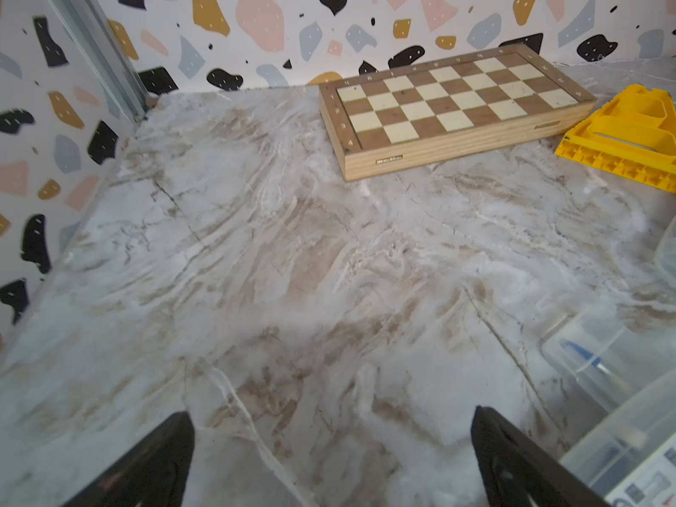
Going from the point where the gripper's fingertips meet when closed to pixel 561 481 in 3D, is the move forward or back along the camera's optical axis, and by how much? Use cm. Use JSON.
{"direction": "back", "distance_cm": 3.1}

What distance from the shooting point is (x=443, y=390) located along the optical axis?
16.4 cm

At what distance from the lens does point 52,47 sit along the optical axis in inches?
12.26

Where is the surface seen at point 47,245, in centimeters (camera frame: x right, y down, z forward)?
(-30.3, -0.8, 29.3)

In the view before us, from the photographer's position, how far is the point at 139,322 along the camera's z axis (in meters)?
0.200

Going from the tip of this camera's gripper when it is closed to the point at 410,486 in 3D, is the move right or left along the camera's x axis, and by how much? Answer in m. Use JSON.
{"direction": "right", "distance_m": 0.038}

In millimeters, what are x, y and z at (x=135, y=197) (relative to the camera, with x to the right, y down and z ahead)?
(-196, -50, 274)

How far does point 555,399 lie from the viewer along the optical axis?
0.514 feet

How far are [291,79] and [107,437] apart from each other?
41.5cm

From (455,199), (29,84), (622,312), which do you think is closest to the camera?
(622,312)

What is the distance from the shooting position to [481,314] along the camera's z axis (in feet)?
0.619

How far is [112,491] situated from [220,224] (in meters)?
0.209

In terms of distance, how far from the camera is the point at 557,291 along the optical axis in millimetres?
195

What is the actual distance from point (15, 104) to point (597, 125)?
55.7 centimetres

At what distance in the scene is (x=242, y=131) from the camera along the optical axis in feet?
1.071

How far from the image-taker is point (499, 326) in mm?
183

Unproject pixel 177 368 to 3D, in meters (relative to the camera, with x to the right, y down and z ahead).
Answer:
(-0.104, 0.070, 0.181)

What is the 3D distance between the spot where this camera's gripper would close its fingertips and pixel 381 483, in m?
0.078

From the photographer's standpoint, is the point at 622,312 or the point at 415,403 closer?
the point at 415,403

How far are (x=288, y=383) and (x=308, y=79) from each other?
383 mm

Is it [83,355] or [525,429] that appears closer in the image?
[525,429]

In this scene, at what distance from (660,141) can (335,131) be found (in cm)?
29.4

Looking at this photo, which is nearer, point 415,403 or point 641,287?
point 415,403

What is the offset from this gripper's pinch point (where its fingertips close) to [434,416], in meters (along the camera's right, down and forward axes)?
(0.055, 0.031, 0.064)

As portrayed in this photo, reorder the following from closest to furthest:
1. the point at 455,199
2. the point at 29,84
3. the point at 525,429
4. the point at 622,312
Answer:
the point at 525,429 → the point at 622,312 → the point at 455,199 → the point at 29,84

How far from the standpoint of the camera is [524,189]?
0.823 feet

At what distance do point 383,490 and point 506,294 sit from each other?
13.7 centimetres
